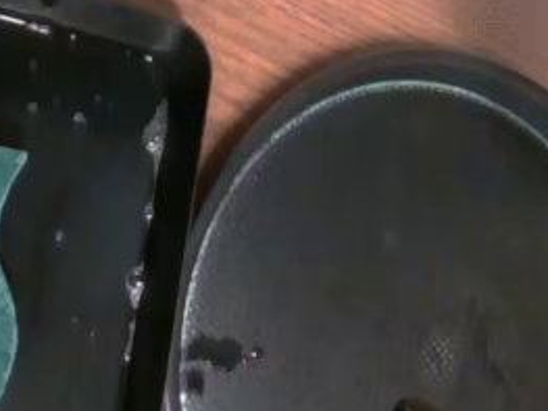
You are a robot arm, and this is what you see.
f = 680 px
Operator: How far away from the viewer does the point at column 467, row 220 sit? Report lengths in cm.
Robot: 44.3 cm.
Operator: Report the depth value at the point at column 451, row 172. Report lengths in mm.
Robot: 440 mm.
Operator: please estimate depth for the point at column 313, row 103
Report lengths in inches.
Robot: 15.4 in.
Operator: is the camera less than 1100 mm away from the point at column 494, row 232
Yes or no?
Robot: Yes.
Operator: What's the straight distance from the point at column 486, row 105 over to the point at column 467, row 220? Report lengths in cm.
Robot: 7.4 cm.
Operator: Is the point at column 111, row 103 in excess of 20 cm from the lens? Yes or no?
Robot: Yes.
